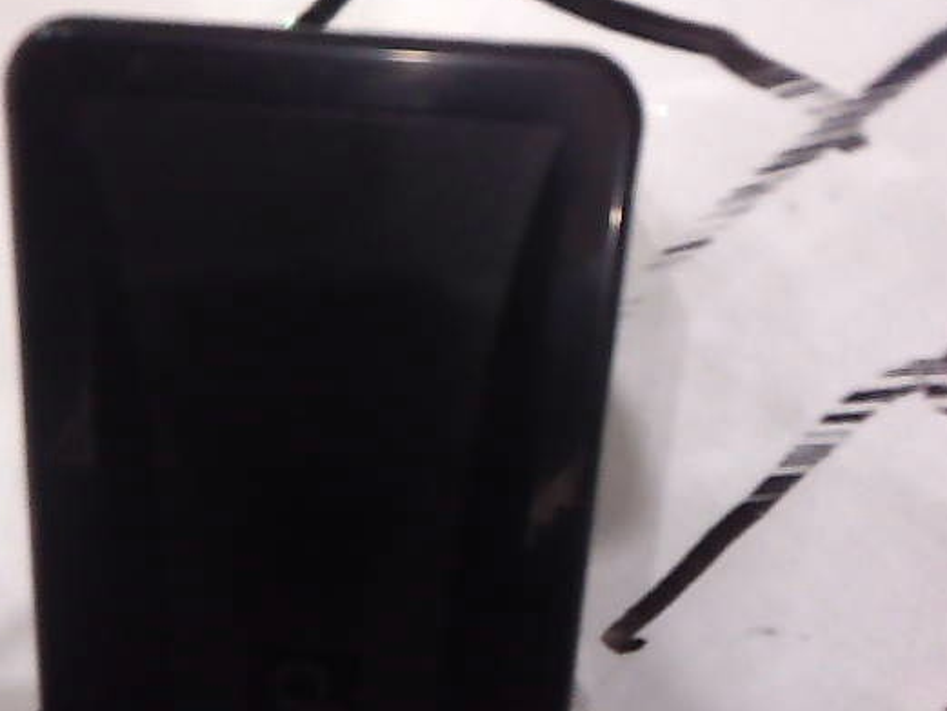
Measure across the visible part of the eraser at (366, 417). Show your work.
True span ~ 5.4 cm
Edges: (26, 417), (602, 417)
Span in the image = 602 - 26 = 576 px
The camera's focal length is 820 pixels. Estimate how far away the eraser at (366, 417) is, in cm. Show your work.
Depth = focal length * true span / span in the image = 820 * 5.4 / 576 = 7.7 cm
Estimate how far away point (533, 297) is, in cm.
7.5
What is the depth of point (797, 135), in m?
0.09
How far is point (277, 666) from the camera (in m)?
0.08
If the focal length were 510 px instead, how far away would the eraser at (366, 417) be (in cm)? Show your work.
Depth = focal length * true span / span in the image = 510 * 5.4 / 576 = 4.8 cm
